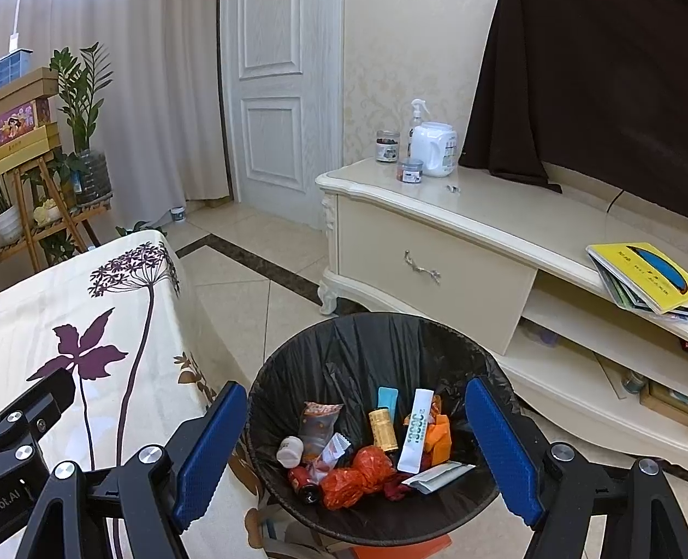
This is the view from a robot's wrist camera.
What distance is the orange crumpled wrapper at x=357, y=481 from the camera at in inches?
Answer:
~10.9 in.
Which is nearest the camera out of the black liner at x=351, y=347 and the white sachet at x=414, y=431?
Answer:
The white sachet.
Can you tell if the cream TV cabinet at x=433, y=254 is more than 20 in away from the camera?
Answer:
Yes.
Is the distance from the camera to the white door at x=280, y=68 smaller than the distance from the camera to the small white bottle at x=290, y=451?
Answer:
No.
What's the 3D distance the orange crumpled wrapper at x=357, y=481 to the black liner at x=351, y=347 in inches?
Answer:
~6.2 in.
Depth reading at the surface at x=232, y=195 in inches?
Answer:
~87.2 in.
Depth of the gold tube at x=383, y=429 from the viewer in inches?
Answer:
~13.3 in.
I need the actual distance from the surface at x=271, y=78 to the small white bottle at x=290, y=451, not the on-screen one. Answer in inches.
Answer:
~71.1 in.
